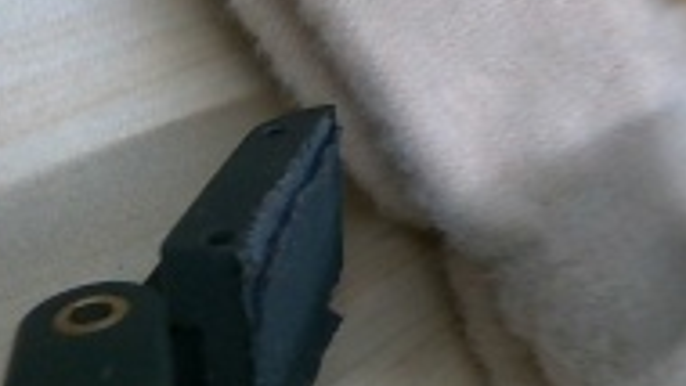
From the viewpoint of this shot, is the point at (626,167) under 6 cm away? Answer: Nope.
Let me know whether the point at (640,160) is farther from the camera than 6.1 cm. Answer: Yep.
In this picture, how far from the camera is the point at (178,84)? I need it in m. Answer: I'd estimate 0.118 m.
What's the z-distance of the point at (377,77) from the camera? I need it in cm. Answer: 10.3 cm from the camera.
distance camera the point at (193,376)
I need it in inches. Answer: 2.9 in.
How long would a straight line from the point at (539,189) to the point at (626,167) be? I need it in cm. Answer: Just about 1.5 cm.
